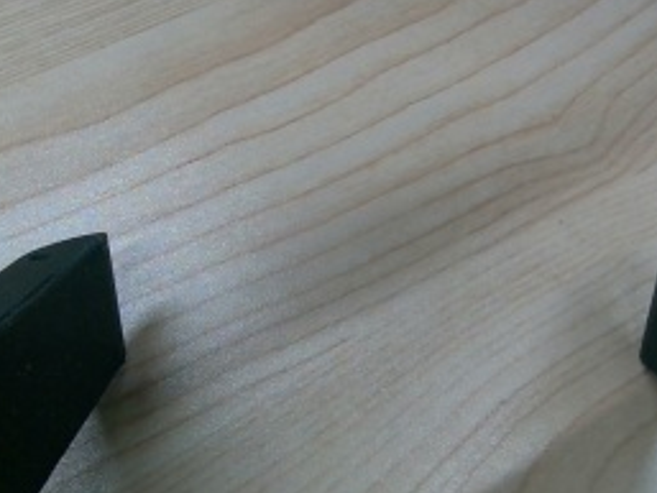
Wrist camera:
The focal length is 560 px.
From the camera, how far is the surface at (93, 141) (cm)? Tell me briefly.
Looks like 12.6 centimeters.
I need to know which is nearer the camera, the surface at (185, 16) or the surface at (251, 305). Tell me briefly.
Closer: the surface at (251, 305)
How far away does the surface at (134, 315) sit from the point where this was shot (cm)? Tell me briefly.
Roughly 10.9 centimeters from the viewpoint.
Find the depth of the surface at (141, 24). Answer in cm. Tell me briefly.
Depth: 14.2 centimeters.
From the camera's point of view, is the surface at (348, 162) more than 8 centimeters away?
yes
What's the camera depth reading for the surface at (139, 111) (cm)? Tell me briefly.
About 13.0 centimeters.
